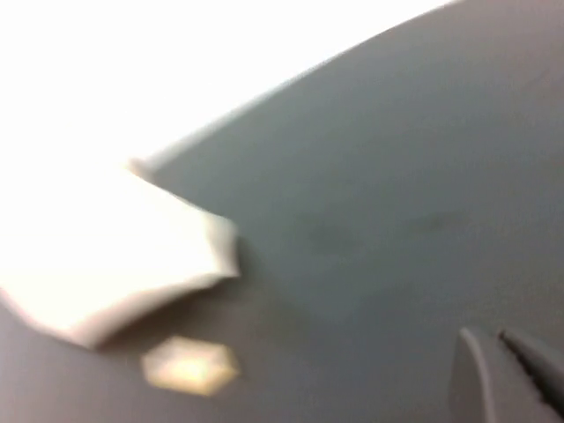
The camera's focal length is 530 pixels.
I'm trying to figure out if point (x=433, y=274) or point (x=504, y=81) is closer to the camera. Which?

Point (x=433, y=274).

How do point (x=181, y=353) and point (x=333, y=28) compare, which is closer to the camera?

Point (x=181, y=353).

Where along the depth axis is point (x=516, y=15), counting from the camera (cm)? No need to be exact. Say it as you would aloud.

Forty-seven centimetres.

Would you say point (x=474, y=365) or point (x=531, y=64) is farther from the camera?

Point (x=531, y=64).

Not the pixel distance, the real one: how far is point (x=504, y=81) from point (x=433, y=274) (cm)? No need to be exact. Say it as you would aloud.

Eighteen centimetres.

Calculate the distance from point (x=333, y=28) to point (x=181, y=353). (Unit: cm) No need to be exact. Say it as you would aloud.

Forty centimetres.

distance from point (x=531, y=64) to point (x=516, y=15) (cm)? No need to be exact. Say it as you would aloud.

Eight centimetres.

